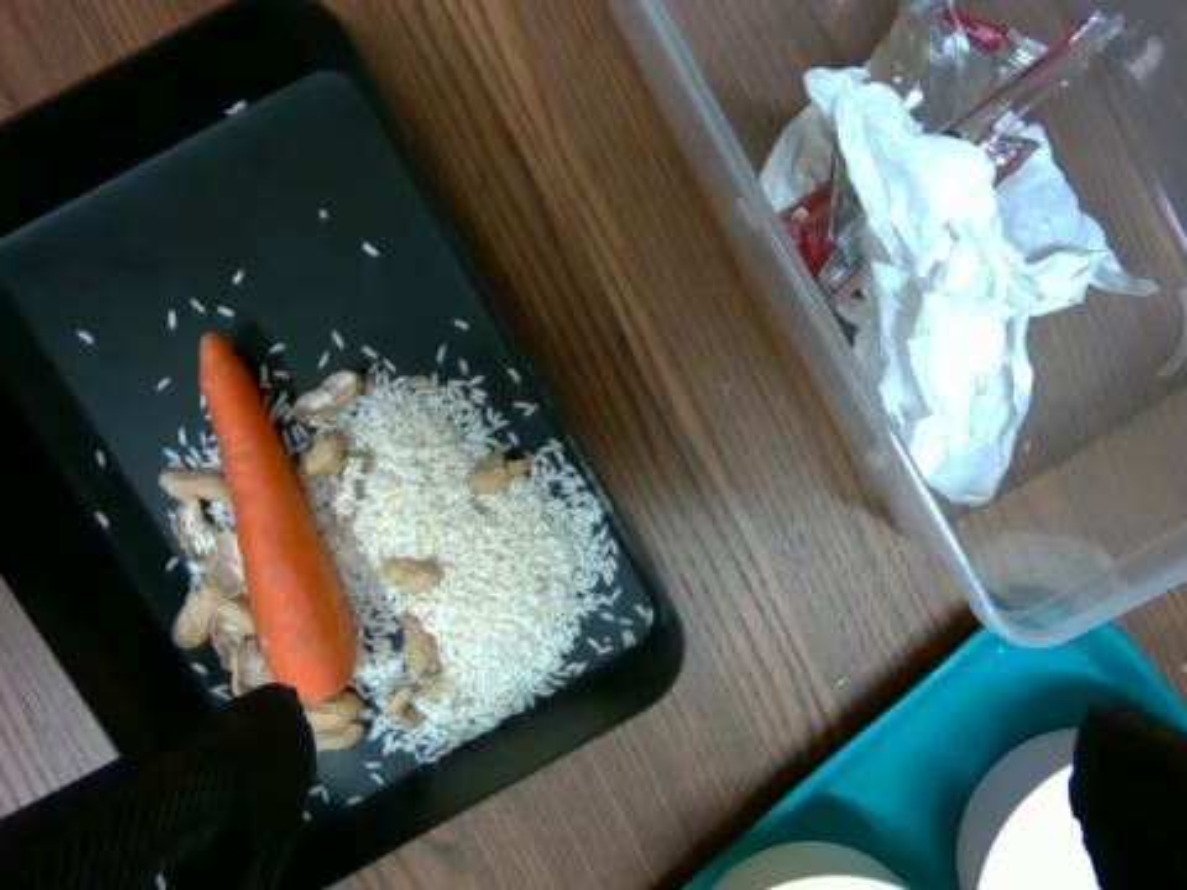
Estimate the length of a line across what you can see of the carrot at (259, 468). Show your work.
Real span ≈ 13.4 cm
Opposite edges: (222, 338), (326, 699)
Span in the image = sqrt((326 - 222)^2 + (699 - 338)^2) = 376 px
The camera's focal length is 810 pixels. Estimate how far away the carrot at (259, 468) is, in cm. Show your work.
Distance = focal length * real span / span in the image = 810 * 13.4 / 376 = 28.9 cm
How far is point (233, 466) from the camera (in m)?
0.28
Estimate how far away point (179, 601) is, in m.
0.30
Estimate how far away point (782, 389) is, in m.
0.32
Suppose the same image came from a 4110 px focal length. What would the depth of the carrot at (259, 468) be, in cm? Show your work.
Distance = focal length * real span / span in the image = 4110 * 13.4 / 376 = 146.5 cm
